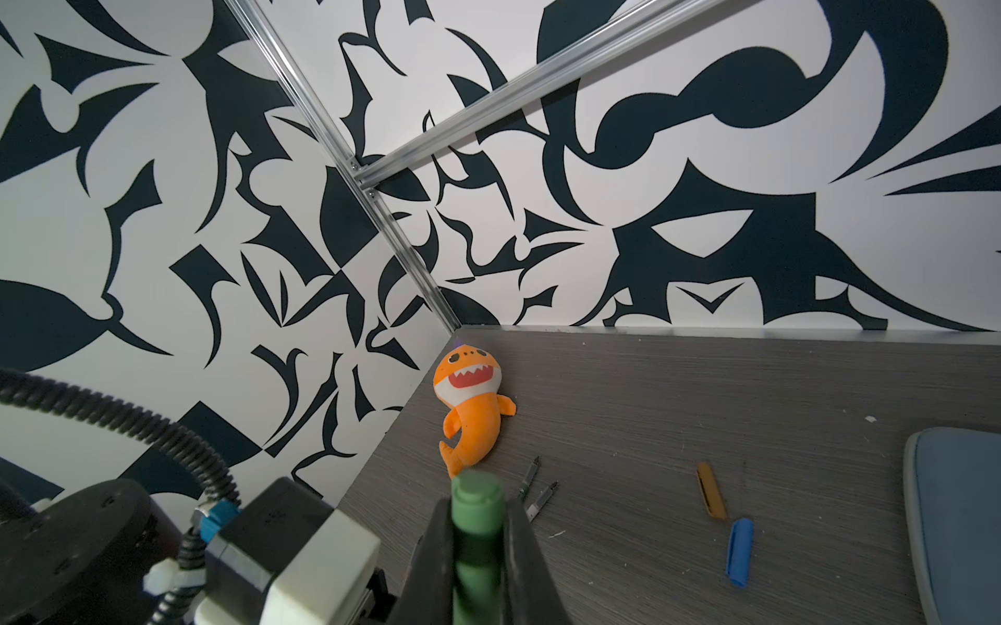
the green cap width across: 12 millimeters
depth at the green cap: 80 millimeters
